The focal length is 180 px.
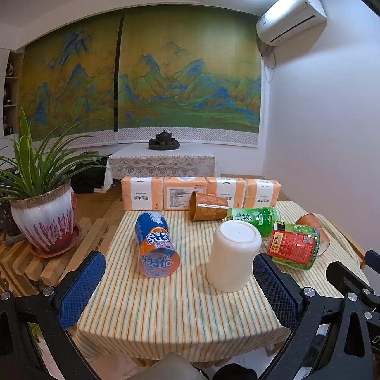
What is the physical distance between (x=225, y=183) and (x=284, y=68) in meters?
1.610

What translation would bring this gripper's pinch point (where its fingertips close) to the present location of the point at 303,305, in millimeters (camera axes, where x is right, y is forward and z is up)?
(60, -72, -10)

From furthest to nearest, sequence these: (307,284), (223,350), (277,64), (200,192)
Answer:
(277,64)
(200,192)
(307,284)
(223,350)

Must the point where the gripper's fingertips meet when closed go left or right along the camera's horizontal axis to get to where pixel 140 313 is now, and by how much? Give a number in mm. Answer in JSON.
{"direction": "left", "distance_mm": 59}

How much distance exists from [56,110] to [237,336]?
2321mm

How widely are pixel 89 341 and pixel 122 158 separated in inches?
42.59

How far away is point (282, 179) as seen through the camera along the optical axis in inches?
61.43

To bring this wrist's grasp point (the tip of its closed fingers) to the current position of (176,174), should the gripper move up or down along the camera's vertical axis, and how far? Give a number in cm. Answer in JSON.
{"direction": "up", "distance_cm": 14.3}

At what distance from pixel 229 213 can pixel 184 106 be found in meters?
1.545

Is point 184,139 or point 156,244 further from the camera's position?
point 184,139

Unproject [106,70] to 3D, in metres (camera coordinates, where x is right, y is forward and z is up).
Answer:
(-0.834, 1.403, 1.243)

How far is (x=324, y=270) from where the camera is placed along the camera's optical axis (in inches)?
10.68

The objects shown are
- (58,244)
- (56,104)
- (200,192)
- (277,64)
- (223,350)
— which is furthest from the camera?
(56,104)

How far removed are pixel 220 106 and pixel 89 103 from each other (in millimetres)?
1359

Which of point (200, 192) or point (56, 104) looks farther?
point (56, 104)

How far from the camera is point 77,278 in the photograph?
0.069 meters

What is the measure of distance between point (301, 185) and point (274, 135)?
2.146 feet

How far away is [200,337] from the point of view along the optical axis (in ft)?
0.572

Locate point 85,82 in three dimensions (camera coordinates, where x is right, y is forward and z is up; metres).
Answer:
(-1.076, 1.419, 1.154)

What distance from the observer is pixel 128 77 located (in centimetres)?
147.8

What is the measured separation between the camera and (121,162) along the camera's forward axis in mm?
1118

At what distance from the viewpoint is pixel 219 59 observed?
1.474m

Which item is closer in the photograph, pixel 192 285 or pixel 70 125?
pixel 192 285

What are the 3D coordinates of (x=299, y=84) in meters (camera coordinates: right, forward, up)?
(0.927, 1.114, 0.895)

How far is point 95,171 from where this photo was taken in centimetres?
128.5

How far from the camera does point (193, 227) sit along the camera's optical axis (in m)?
0.421

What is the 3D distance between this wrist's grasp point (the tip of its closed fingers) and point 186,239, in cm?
25.7
